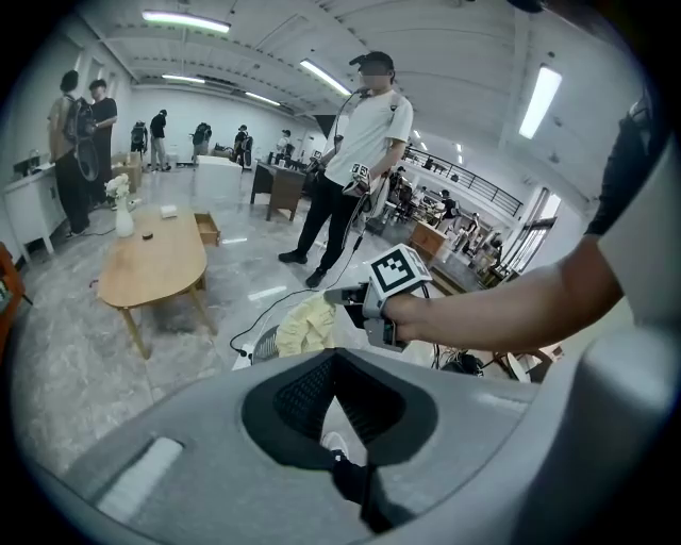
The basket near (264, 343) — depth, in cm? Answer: 65.9
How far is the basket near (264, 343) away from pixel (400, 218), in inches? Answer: 171.4
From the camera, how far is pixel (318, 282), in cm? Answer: 144.0
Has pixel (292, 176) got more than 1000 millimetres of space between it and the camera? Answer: Yes
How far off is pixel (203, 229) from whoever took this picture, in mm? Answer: 911
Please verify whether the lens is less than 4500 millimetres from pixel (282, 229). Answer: Yes
